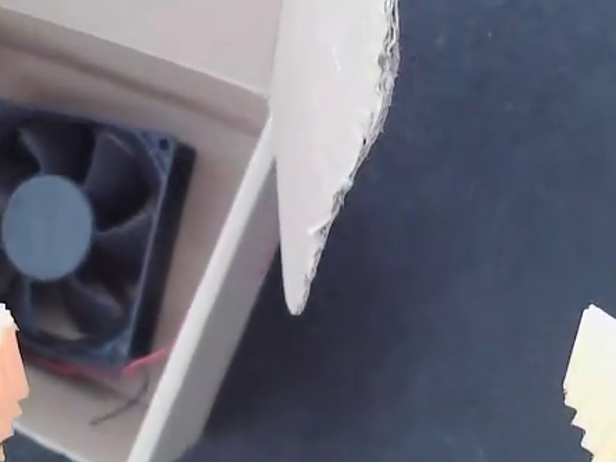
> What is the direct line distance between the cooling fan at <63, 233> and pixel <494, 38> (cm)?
19.5cm
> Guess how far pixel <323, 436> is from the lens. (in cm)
30.1cm
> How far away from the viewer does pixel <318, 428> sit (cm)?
30.1cm
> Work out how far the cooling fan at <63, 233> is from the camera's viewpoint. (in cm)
28.6cm
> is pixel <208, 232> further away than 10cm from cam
Yep
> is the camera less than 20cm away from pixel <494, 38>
Nope
